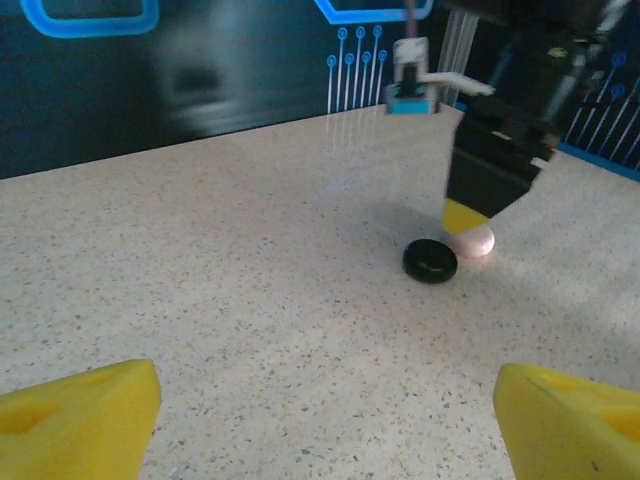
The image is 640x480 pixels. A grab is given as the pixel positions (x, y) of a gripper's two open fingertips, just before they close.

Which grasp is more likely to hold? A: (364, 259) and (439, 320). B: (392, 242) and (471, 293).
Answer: B

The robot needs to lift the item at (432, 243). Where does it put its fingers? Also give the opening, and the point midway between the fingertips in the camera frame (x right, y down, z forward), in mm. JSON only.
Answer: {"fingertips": [[391, 255], [466, 277]], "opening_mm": 70, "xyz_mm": [100, 25, 359]}

